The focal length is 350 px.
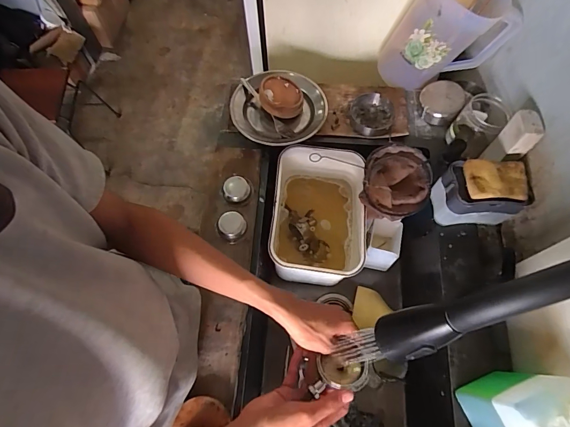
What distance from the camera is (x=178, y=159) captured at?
1937mm

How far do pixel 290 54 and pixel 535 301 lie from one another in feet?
2.924

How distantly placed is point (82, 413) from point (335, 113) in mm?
718

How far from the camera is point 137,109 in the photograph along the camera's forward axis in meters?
2.143

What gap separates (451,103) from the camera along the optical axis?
77.4cm

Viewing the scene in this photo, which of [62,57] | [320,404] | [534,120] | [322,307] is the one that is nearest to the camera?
[320,404]

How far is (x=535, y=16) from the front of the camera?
66.8 cm

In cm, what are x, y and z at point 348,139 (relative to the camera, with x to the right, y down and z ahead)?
(14.3, -16.6, 79.0)

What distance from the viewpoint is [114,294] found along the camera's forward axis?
0.380 meters

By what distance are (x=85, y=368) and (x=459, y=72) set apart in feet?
2.957

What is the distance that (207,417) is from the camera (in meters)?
0.561

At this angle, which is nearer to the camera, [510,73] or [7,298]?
[7,298]

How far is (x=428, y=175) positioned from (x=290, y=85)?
37.0 centimetres

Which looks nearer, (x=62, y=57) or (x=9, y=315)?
(x=9, y=315)

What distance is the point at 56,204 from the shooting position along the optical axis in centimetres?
32.6

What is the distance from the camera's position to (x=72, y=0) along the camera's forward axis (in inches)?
81.43

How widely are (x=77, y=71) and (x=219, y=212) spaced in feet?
6.961

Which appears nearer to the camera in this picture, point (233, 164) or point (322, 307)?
point (322, 307)

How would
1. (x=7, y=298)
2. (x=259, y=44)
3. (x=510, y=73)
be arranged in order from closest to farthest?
1. (x=7, y=298)
2. (x=510, y=73)
3. (x=259, y=44)

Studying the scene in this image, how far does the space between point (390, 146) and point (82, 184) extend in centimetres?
60.5

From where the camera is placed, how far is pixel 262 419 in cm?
43.7

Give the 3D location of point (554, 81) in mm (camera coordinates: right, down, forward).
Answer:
(459, -225, 597)

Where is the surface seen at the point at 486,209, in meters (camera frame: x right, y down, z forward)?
(0.361, -0.007, 0.629)
